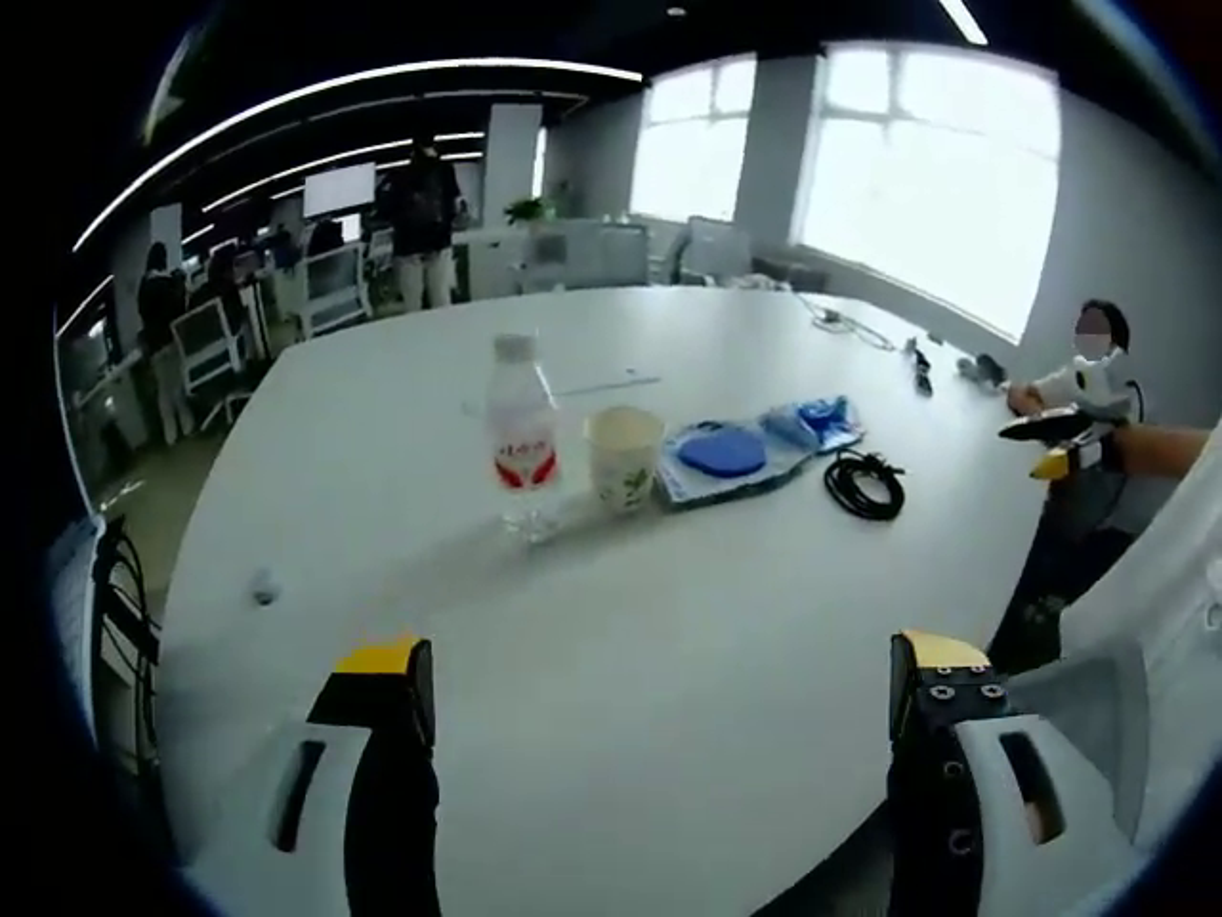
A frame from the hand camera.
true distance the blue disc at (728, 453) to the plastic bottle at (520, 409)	25.8 cm
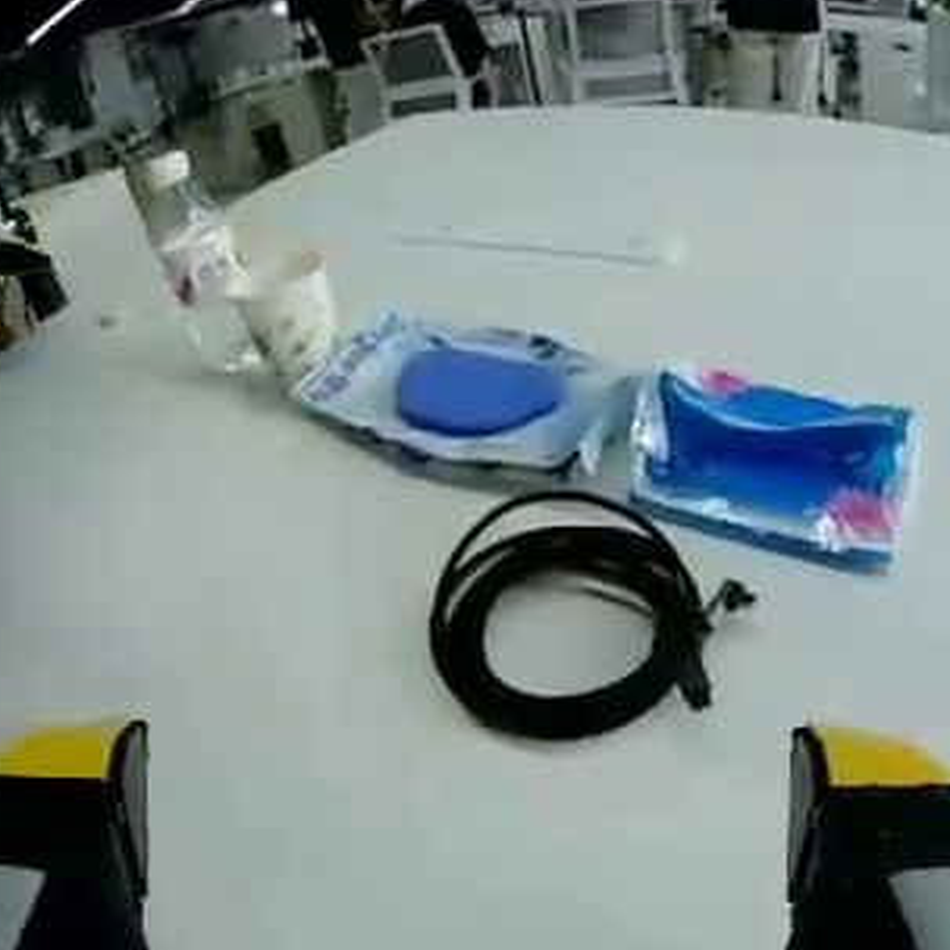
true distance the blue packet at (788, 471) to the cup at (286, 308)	31.1 cm
